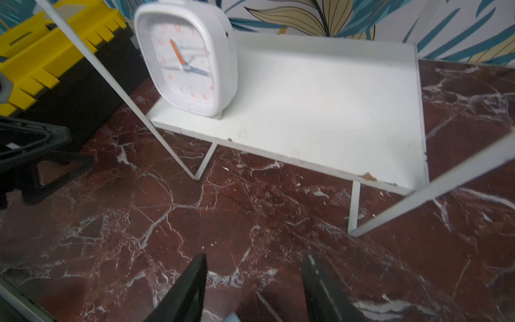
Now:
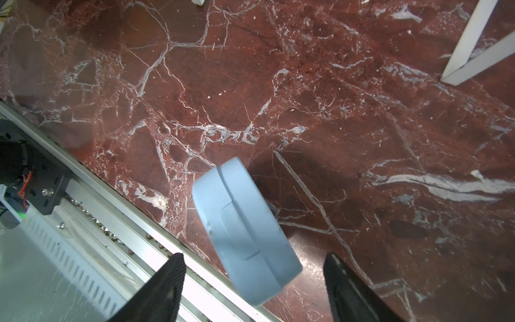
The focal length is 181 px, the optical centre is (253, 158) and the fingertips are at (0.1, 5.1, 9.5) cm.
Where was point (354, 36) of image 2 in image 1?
[296, 204]
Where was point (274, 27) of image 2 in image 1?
[248, 197]
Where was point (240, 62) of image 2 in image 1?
[226, 220]
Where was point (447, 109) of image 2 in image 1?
[356, 252]
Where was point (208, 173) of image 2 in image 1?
out of view
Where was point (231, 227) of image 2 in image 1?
out of view
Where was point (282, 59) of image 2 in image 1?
[255, 218]
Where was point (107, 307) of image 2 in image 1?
out of view
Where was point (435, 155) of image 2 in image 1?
[359, 285]
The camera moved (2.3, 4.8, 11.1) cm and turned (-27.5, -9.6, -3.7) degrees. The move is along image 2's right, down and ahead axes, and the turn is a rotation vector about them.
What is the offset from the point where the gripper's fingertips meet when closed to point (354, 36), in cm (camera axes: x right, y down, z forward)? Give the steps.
Same point in image 1: (296, 204)
Lens distortion: small, but non-square pixels can throw off triangulation
Depth by eye ≈ 18.5 cm
Right of the camera ≈ 10.4 cm
Down from the camera ≈ -11.7 cm
Offset = (right, down, depth) - fingertips = (10.4, -11.7, 18.5) - (0.1, 5.1, 9.5) = (10.3, -16.8, 9.0) cm
If I closed now, would that point be between the fingertips? no
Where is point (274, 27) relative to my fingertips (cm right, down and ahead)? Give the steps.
Same point in image 1: (248, 197)
Lens distortion: small, but non-square pixels can throw off triangulation
Depth by eye ≈ 20.8 cm
Right of the camera ≈ 2.5 cm
Down from the camera ≈ -14.0 cm
Offset = (right, down, depth) - fingertips = (2.5, -14.0, 20.8) - (0.1, 5.1, 9.5) = (2.4, -19.1, 11.3) cm
If I closed now, would that point be between the fingertips? no
